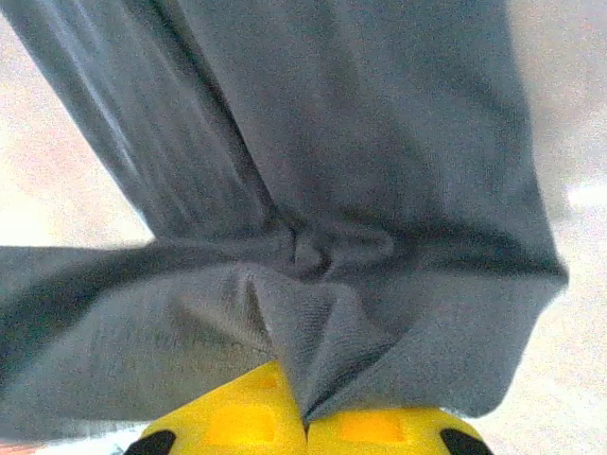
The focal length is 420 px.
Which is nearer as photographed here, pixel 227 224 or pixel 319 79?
pixel 319 79

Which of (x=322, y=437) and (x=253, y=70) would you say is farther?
(x=253, y=70)

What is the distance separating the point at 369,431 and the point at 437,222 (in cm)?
12.0

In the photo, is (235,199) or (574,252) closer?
(574,252)

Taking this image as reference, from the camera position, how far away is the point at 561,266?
0.17 m

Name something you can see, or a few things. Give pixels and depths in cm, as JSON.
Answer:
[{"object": "dark grey t-shirt", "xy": [368, 130], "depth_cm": 16.9}]

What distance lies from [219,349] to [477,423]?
0.17 meters

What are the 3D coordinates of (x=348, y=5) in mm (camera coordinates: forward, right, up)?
(145, 16, 78)

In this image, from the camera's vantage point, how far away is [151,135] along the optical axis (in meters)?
0.23

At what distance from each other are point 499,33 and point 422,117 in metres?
0.04

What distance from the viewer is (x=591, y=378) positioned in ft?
0.63

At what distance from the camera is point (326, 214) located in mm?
204

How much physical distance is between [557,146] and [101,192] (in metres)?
0.28

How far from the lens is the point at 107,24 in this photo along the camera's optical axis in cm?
19.7

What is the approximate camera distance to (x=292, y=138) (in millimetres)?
189

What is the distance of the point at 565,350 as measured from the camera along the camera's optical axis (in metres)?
0.19

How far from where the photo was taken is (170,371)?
170 mm

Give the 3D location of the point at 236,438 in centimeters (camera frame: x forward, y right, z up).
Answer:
(6.9, -1.1, -3.5)
